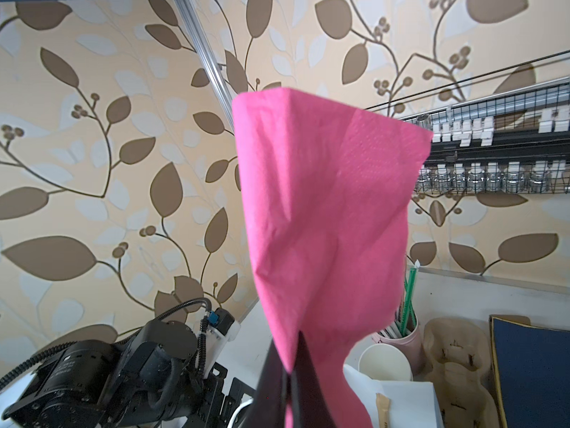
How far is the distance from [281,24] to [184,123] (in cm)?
39.5

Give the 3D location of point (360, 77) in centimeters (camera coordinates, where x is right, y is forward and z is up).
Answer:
(17.8, 56.1, 30.0)

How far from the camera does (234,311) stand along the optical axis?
0.934m

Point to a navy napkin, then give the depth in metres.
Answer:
(559, 374), 0.375 metres

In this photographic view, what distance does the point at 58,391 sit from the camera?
0.269m

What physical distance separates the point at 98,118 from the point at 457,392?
0.945 meters

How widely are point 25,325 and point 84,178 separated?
32.7 centimetres

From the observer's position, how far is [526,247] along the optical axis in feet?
1.777

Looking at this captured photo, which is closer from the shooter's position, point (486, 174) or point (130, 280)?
point (486, 174)

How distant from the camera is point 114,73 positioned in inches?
24.71

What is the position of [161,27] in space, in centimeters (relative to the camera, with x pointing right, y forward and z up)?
(-36.9, 70.6, 51.7)

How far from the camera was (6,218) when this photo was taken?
504 millimetres

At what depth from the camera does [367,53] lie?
1.727 feet

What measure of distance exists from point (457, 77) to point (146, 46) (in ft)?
2.593

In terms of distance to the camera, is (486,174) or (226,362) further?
(226,362)

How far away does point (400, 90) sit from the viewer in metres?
0.525

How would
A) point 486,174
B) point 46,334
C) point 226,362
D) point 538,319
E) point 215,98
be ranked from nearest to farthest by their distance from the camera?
point 486,174, point 538,319, point 46,334, point 226,362, point 215,98

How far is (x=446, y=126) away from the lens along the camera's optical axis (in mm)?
394
